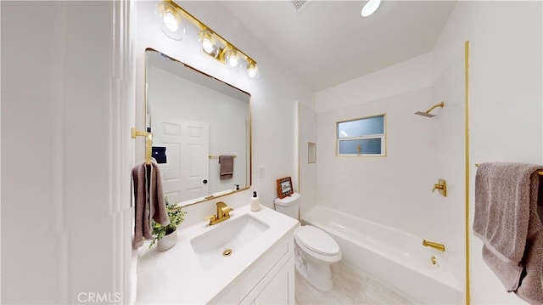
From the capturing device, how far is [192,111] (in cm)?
94

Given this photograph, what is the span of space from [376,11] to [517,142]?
1145mm

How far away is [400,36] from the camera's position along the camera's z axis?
1.34 meters

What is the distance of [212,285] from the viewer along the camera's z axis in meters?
0.53

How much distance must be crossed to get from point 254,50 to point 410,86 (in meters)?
1.70

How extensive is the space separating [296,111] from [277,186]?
895 millimetres

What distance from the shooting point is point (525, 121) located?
0.62 meters

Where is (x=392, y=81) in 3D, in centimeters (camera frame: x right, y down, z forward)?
(140, -81, 171)

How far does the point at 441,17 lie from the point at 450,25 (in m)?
0.10

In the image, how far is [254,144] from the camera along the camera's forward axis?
130cm

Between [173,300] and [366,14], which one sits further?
[366,14]

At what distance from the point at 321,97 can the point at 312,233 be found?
1822 millimetres

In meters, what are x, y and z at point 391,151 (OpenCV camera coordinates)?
(1.39, -0.01, 1.72)

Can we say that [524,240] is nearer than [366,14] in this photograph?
Yes

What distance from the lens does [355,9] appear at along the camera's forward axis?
1092 mm

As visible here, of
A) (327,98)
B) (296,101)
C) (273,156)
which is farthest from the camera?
(327,98)

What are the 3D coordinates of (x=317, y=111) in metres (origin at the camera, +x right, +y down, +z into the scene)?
(0.71, -0.62, 2.26)

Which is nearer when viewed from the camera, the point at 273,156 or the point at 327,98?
the point at 273,156

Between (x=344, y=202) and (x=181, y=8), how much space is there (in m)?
2.44

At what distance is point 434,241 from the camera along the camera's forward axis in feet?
4.75

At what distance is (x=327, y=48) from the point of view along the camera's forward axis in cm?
147

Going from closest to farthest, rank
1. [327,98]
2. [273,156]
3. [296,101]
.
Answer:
[273,156], [296,101], [327,98]

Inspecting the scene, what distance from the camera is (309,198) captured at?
6.64 ft
